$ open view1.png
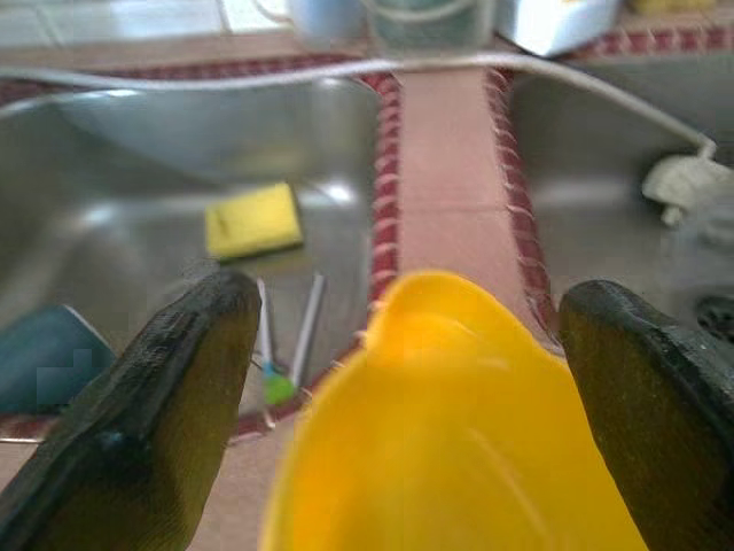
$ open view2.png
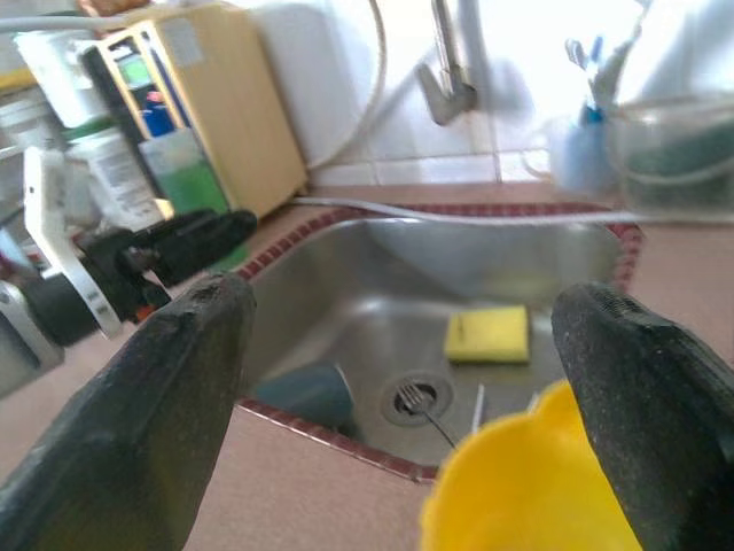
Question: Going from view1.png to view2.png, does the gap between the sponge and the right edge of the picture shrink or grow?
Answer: Shrink.

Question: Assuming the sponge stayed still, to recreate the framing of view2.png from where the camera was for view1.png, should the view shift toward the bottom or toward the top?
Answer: Toward the top.

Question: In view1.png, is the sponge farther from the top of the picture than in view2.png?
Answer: No.

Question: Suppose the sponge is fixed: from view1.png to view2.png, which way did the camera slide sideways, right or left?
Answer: Left.

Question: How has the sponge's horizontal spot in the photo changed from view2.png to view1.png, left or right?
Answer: Left.

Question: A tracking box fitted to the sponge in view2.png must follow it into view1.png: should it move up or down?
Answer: Up.

